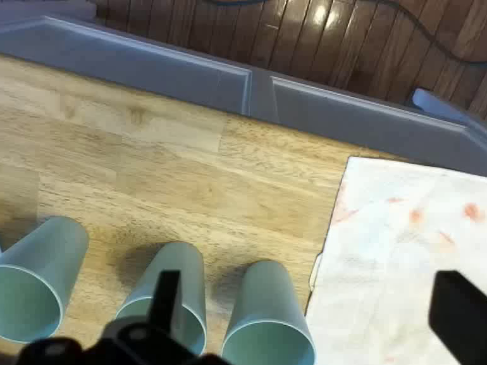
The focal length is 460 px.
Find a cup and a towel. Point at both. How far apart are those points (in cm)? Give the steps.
Cup: pixel (21, 286), depth ≈ 48.6 cm
Towel: pixel (426, 220), depth ≈ 48.8 cm
Gap in the image plane ≈ 43.1 cm
Depth gap = 48.8 − 48.6 = 0.2 cm
Straight-line distance = √(gap in the image plane² + depth gap²) = √(43.1² + 0.2²) = 43.1 cm
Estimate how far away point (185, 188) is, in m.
0.496
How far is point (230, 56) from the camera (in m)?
1.315
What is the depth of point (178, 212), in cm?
51.1
